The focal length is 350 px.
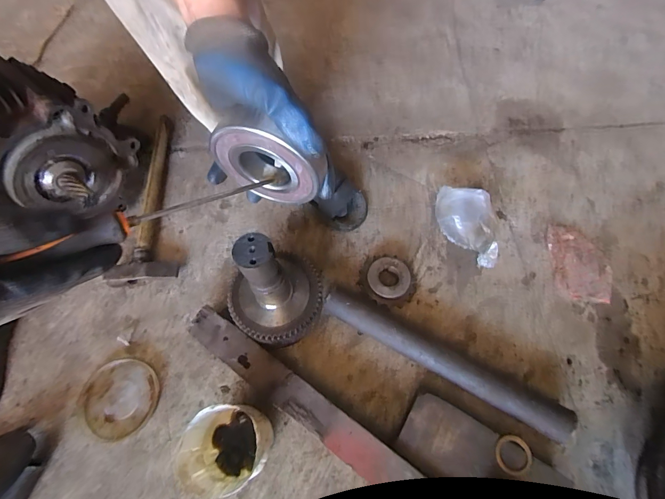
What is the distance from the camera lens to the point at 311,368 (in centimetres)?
56.2

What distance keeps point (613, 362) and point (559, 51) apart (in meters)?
0.828

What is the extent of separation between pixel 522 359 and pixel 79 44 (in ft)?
4.104

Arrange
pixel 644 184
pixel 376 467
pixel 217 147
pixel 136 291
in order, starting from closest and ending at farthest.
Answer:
pixel 217 147 → pixel 376 467 → pixel 136 291 → pixel 644 184

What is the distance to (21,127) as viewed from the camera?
468 mm

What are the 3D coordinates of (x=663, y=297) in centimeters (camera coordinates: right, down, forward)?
(56.6, 8.2, 59.3)

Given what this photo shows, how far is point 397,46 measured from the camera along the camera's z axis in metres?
0.911

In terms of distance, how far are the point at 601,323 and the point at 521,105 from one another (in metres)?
0.516

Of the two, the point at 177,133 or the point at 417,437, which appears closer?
the point at 417,437

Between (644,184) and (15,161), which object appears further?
(644,184)

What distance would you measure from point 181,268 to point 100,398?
0.235 meters

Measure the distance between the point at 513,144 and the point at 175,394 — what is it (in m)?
0.806

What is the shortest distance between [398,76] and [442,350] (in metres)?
0.664

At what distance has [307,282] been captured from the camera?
508mm

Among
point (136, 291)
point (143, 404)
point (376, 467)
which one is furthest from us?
point (136, 291)

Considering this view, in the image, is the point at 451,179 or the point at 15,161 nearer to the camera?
the point at 15,161

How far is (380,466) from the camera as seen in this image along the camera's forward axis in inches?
17.91

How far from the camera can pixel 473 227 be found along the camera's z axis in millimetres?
611

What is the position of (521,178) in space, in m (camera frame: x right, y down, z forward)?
(0.383, -0.144, 0.702)

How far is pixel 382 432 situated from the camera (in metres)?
0.514

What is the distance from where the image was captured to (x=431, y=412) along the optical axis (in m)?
0.491

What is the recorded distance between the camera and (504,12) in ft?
3.282

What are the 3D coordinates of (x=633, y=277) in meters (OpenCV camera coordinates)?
(0.531, 0.049, 0.613)
